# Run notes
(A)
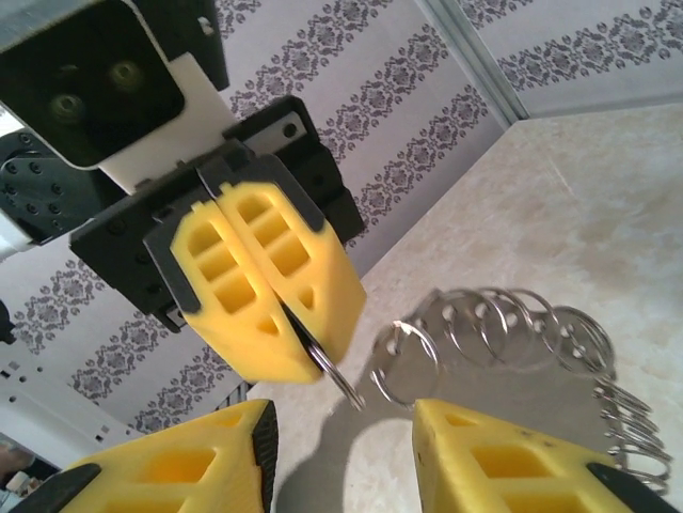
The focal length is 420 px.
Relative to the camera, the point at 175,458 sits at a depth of seven centimetres.
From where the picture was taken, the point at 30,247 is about twenty-five centimetres away.
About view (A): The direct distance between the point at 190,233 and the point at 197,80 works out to five centimetres.
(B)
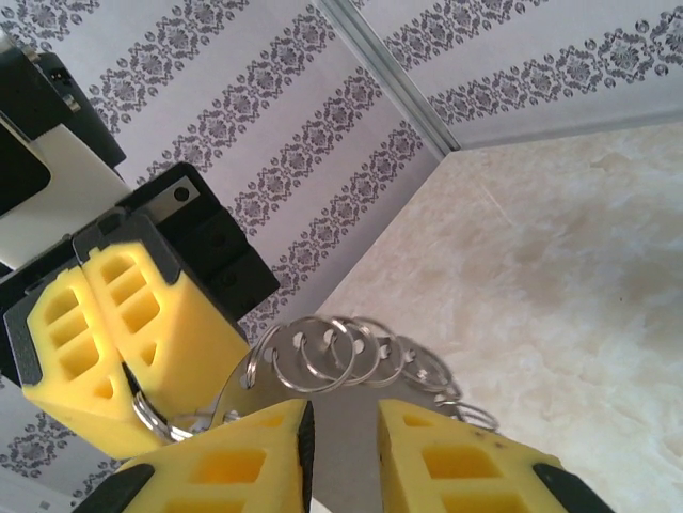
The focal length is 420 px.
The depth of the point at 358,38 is seventy-six centimetres.
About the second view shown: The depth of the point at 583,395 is thirty-three centimetres.
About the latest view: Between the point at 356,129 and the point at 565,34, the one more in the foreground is the point at 565,34.
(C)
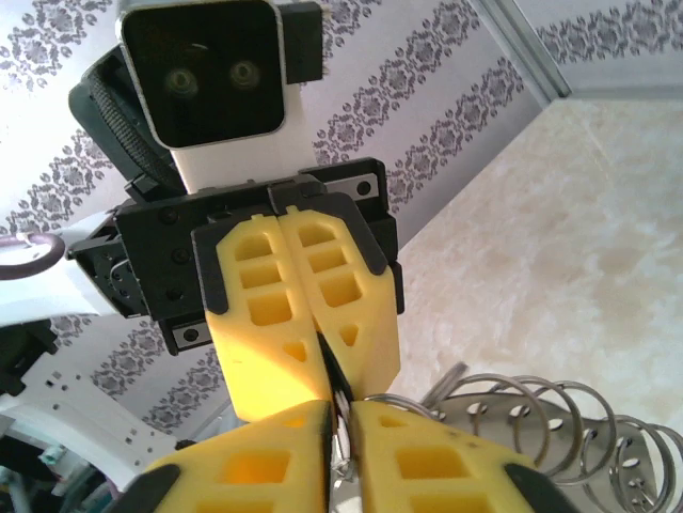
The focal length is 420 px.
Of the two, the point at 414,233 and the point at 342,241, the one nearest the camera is the point at 342,241.
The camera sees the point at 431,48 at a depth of sixty-eight centimetres.
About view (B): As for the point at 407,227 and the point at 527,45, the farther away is the point at 407,227.
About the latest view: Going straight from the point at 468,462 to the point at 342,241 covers seven centimetres.
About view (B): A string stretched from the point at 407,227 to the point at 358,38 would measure thirty-six centimetres.
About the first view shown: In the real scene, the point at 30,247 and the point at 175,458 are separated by twenty-five centimetres, point to point.
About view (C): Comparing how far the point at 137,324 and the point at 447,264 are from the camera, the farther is the point at 137,324.
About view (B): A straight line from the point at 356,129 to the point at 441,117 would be seventeen centimetres long.
